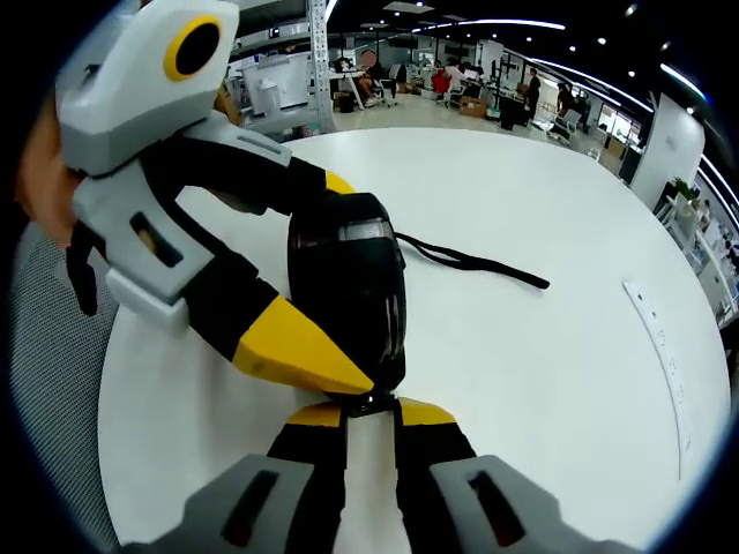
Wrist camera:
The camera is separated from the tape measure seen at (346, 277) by 0.080 m.
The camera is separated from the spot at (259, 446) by 0.103 m.
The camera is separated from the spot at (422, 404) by 0.093 m.
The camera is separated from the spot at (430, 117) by 3.014 m.
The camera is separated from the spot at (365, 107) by 3.373 m.
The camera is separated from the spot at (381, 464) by 0.100 m.
